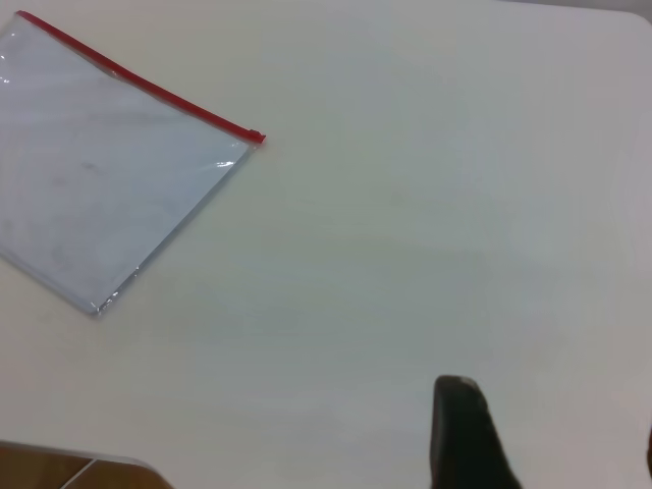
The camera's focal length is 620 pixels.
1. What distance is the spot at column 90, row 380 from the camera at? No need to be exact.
0.49 m
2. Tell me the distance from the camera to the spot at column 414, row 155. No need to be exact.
0.60 m
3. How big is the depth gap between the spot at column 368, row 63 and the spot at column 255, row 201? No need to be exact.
0.09 m
